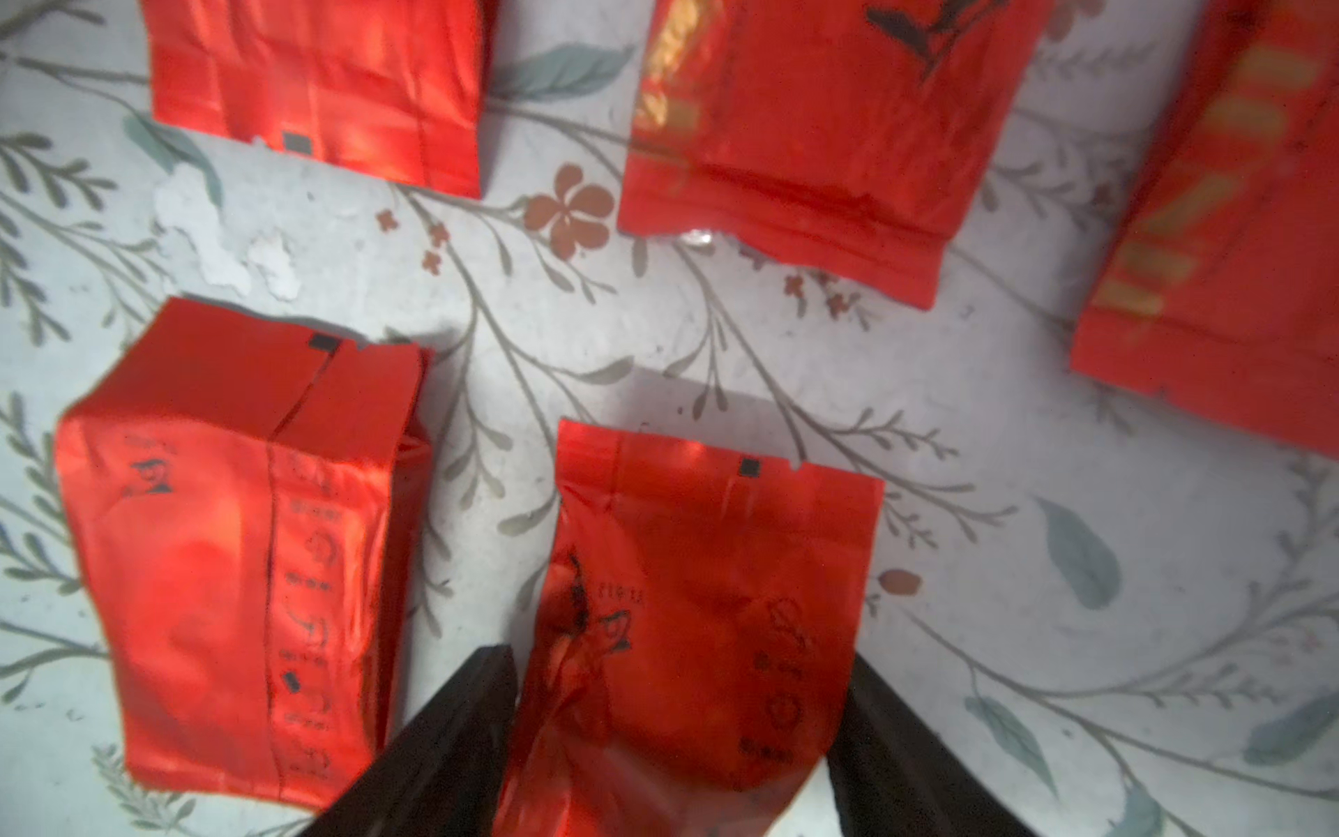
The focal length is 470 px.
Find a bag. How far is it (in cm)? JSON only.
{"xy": [244, 455], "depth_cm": 7.8}
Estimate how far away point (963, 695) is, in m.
0.10
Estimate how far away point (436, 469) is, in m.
0.09
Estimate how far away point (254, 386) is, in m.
0.08
